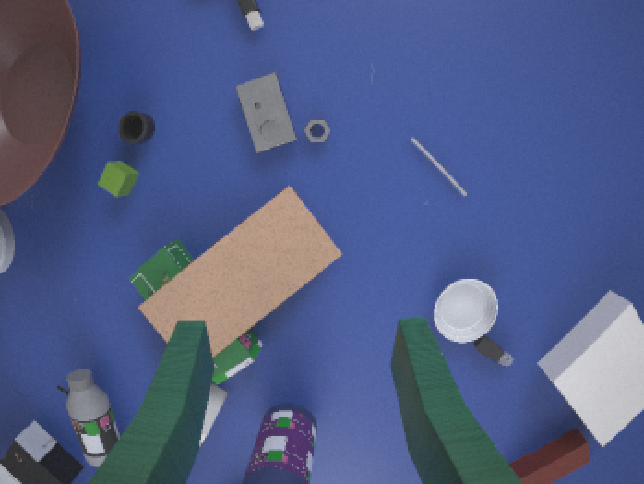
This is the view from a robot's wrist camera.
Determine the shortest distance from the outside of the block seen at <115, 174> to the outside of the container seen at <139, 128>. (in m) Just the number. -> 0.023
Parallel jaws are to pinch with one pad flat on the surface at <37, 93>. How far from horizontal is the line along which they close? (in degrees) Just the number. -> 90
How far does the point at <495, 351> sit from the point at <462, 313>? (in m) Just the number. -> 0.053
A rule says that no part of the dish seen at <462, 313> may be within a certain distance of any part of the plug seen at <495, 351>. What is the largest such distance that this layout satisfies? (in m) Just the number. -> 0.006
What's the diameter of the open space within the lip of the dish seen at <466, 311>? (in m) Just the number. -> 0.059
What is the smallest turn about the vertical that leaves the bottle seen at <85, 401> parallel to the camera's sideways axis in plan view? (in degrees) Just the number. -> 87
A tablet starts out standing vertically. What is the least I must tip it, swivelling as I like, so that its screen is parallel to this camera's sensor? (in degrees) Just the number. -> 78
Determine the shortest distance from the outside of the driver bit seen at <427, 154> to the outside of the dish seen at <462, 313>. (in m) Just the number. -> 0.073
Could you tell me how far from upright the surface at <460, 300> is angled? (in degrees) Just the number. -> 90
